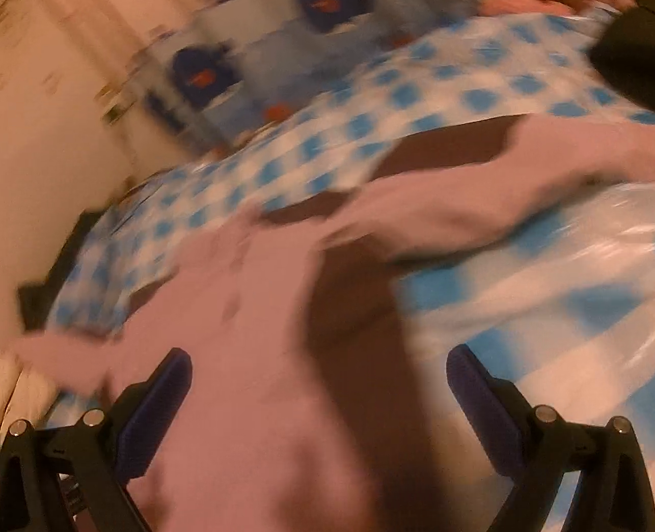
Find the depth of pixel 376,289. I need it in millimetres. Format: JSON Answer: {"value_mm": 300}
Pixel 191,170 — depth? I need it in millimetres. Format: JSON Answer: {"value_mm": 838}
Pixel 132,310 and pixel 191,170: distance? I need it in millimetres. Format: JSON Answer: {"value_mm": 468}
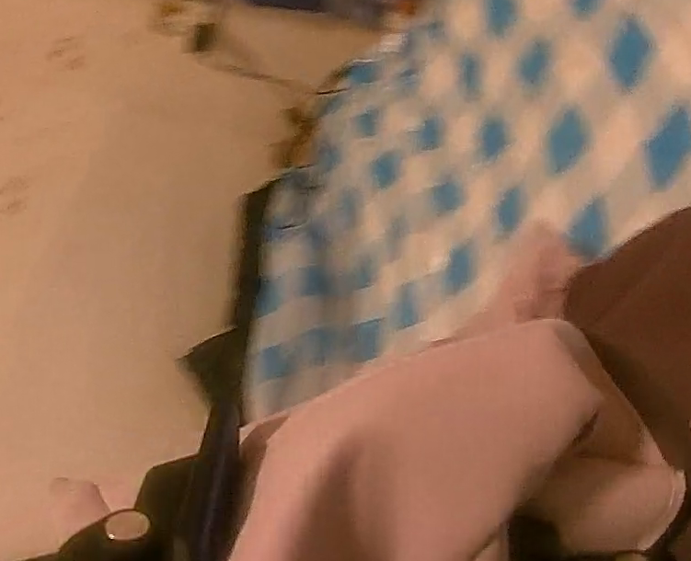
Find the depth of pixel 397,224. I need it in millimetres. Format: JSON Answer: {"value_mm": 812}
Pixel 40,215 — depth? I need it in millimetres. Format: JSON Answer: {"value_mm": 1158}
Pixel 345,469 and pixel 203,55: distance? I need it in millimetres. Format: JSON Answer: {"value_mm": 1318}
